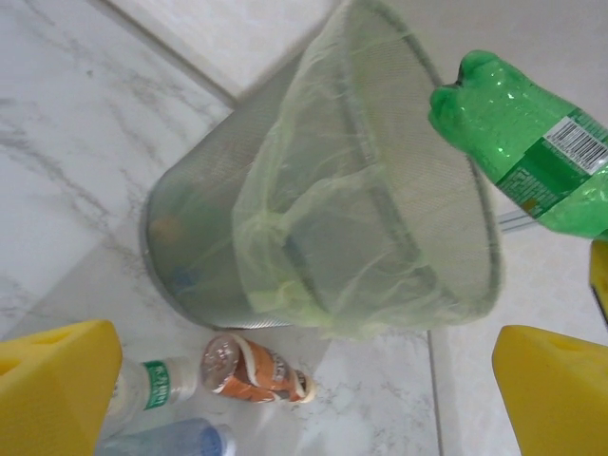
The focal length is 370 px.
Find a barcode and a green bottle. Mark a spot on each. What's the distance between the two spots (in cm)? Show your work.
Barcode: pixel (568, 137), depth ~ 20.2 cm
Green bottle: pixel (535, 142), depth ~ 20.9 cm
Gap in the image plane ~ 1.4 cm
Depth gap = 20.9 - 20.2 = 0.7 cm
Straight-line distance = sqrt(gap in the image plane**2 + depth gap**2) = sqrt(1.4**2 + 0.7**2) = 1.6 cm
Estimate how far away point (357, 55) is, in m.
0.352
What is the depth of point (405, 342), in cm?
74.6
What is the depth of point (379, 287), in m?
0.206
